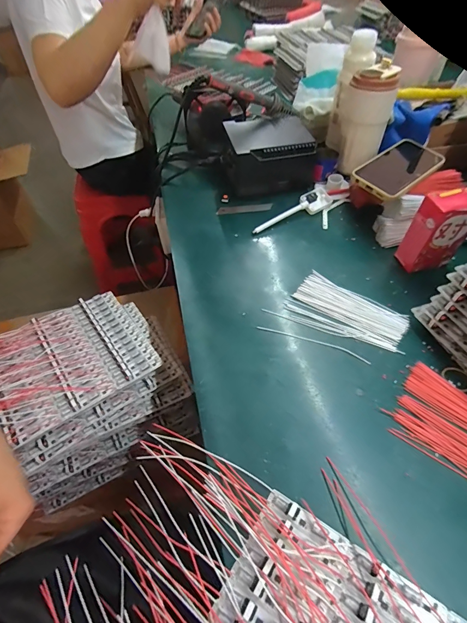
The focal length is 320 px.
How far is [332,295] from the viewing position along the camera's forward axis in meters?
0.442

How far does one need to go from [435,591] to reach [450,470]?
10.0cm

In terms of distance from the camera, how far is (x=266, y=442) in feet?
1.076

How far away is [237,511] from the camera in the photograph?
27.9 centimetres

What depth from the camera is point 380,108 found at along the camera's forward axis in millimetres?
506

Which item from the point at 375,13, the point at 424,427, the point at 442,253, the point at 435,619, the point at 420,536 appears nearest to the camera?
the point at 435,619

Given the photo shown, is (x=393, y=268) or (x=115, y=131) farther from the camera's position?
(x=115, y=131)

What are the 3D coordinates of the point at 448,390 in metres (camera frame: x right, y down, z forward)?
(0.235, 0.086, 0.355)

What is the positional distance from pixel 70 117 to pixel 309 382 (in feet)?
2.637

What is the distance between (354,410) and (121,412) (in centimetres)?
32.4

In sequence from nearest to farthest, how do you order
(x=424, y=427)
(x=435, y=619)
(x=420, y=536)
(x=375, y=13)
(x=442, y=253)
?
(x=435, y=619) → (x=420, y=536) → (x=424, y=427) → (x=442, y=253) → (x=375, y=13)

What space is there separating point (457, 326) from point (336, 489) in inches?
8.96

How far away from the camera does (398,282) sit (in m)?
0.457

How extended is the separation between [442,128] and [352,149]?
14.9 cm

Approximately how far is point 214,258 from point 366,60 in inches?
16.14

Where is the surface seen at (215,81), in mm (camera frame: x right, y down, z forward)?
(-26, -341, 481)

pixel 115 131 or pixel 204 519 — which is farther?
pixel 115 131

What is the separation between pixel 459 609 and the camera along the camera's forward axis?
0.247m

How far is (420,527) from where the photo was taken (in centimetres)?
28.3

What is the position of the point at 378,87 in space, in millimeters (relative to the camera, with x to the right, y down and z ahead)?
(217, -334, 485)

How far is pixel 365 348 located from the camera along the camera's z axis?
1.295 feet

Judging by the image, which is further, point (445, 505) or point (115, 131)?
point (115, 131)

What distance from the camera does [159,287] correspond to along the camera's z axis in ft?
2.790
